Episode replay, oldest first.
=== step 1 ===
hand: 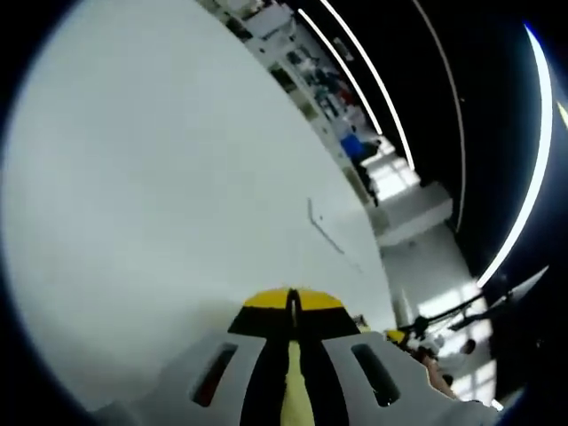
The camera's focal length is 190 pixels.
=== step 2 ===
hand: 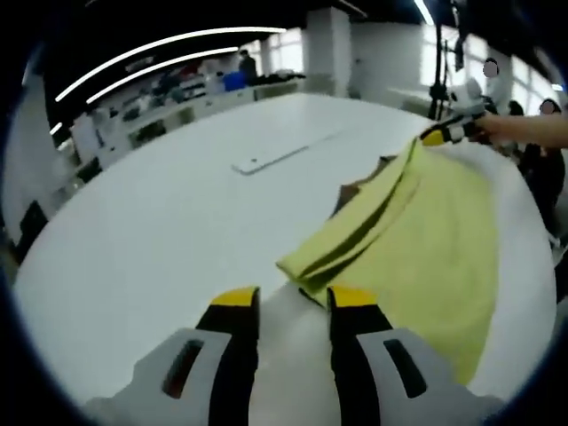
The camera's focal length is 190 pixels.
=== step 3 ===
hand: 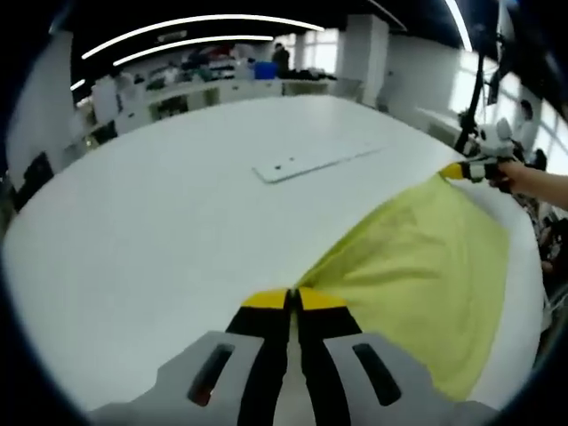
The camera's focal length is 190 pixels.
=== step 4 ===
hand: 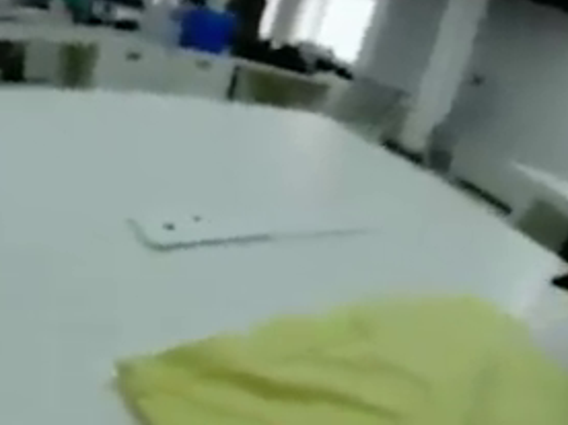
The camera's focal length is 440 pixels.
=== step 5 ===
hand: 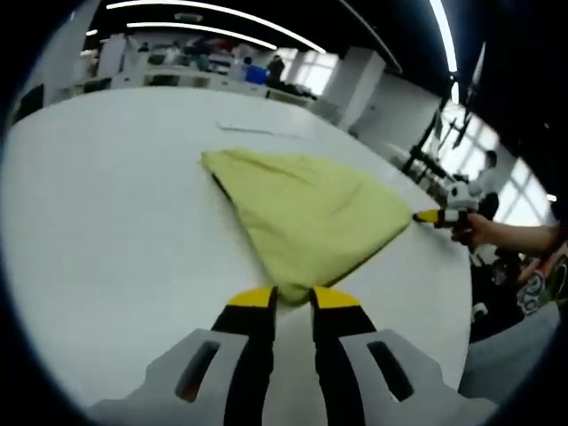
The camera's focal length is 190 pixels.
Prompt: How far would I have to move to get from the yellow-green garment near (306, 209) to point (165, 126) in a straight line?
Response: About 29.6 centimeters

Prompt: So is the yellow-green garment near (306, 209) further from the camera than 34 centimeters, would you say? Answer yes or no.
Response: No

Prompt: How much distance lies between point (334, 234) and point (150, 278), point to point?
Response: About 17.2 centimeters

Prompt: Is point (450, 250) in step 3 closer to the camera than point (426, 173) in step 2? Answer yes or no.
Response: Yes

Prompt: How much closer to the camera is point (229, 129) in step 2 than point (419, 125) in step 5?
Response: 293.4 centimeters

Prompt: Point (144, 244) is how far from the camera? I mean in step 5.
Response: About 10.8 centimeters

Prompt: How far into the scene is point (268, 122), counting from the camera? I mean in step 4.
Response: About 93.1 centimeters

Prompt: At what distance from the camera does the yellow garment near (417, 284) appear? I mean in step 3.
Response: About 13.2 centimeters

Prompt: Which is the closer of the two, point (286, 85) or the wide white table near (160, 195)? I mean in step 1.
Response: The wide white table near (160, 195)

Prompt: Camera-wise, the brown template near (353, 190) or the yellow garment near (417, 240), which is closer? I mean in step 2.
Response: The yellow garment

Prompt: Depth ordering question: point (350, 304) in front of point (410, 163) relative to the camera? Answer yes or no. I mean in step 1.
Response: Yes

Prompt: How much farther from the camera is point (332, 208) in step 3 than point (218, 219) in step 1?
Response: 7.6 centimeters

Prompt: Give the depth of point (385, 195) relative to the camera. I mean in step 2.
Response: About 18.6 centimeters

